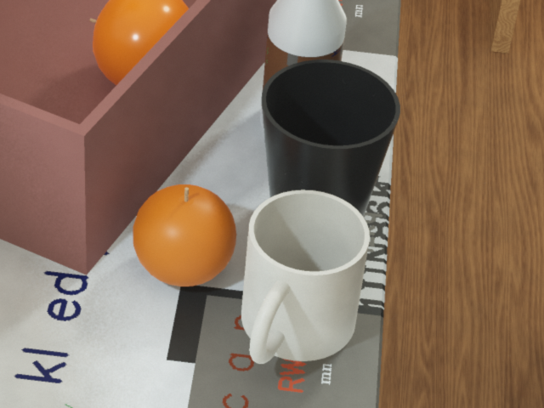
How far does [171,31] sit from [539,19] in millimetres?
1932

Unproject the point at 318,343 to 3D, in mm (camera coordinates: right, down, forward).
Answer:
(29, 87, 929)

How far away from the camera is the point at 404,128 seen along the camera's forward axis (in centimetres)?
255.1

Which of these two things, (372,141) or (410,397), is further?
(410,397)

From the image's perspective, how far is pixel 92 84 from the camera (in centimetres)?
111.6

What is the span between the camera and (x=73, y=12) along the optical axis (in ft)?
3.868

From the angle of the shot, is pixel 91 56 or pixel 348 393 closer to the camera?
pixel 348 393

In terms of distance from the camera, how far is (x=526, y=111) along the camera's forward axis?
2608mm

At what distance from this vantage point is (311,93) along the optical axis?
1.012 m

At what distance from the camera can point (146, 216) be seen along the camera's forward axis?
0.948m

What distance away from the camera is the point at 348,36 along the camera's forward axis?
118.7cm

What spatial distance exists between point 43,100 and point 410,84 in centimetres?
160.1

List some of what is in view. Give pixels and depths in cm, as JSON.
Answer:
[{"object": "cup", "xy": [327, 118], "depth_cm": 102.5}]

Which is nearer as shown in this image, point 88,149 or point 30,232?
point 88,149

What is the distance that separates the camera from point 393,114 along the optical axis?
97.5cm

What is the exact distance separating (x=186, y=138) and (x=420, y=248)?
1.322 m

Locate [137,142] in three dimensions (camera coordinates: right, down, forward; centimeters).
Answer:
(-8.8, -4.0, 97.6)
